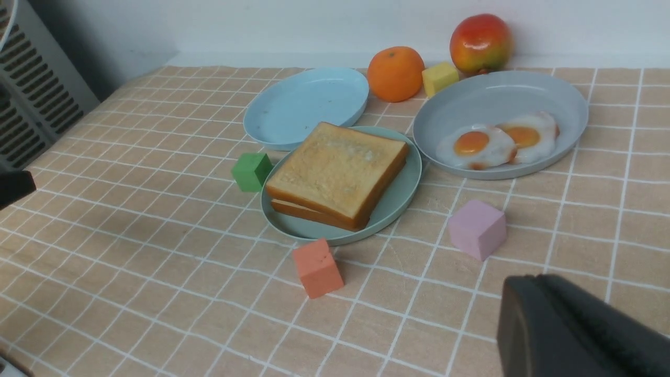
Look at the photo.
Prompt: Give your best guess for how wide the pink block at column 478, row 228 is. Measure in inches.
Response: About 2.0 inches.

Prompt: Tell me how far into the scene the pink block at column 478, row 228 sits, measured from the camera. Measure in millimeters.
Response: About 404 millimeters.

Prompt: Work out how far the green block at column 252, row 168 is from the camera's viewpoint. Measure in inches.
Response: About 22.2 inches.

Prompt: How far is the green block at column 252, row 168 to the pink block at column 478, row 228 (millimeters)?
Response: About 281 millimeters.

